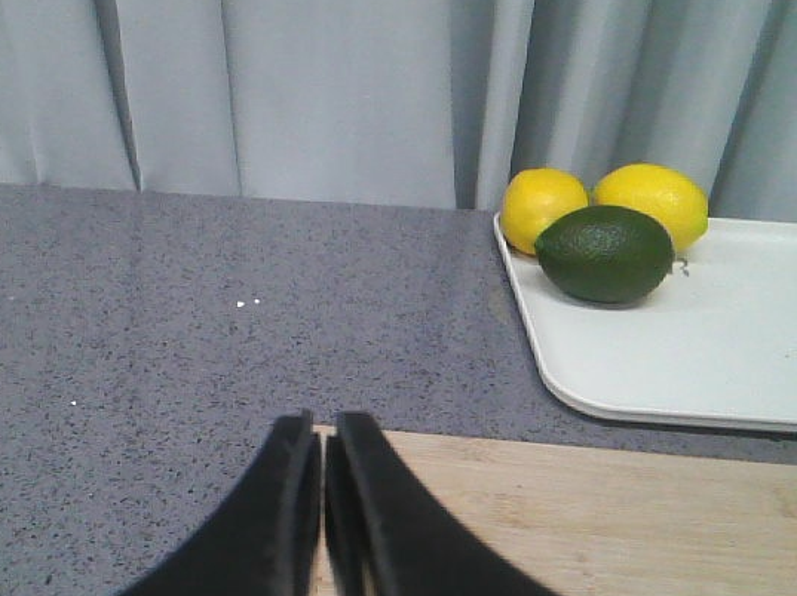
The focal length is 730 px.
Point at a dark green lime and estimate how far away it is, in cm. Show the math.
Position in the image: (604, 254)
Opposite edges: (600, 301), (608, 206)
Size in the image = √((608 - 600)² + (301 - 206)²) = 95 px
True size ≈ 6.2 cm
Distance = focal length · true size / size in the image = 730 · 6.2 / 95 = 47.6 cm
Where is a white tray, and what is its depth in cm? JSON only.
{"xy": [699, 355], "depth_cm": 45.2}
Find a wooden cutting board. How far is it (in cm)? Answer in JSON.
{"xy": [676, 546], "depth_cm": 30.6}
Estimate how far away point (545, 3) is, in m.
0.59
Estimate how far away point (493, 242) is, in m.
0.59
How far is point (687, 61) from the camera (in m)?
0.60
